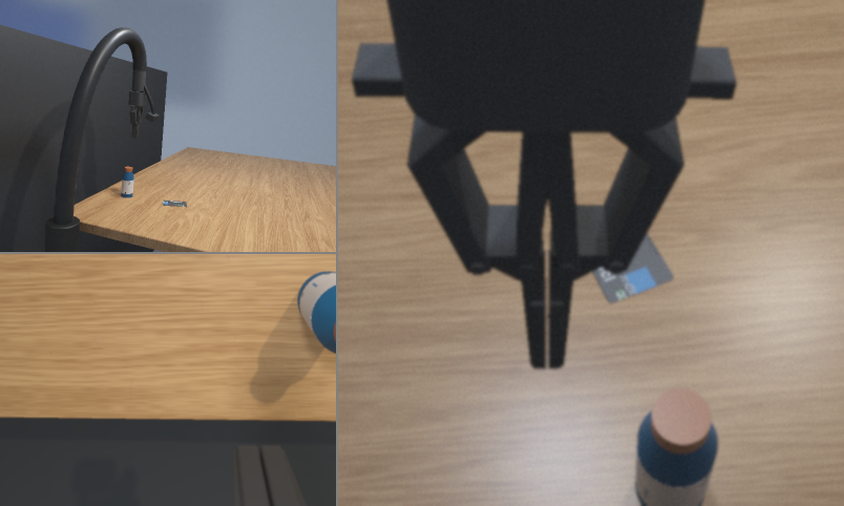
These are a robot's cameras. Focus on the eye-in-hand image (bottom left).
The surface at (181, 455) has a depth from the camera of 0.65 m.
Subtracting the depth of the surface at (144, 286) from that of the surface at (297, 473) gives 0.27 m.
When the surface at (3, 363) and the surface at (85, 255) are compared by distance to the camera, the closer is the surface at (85, 255).
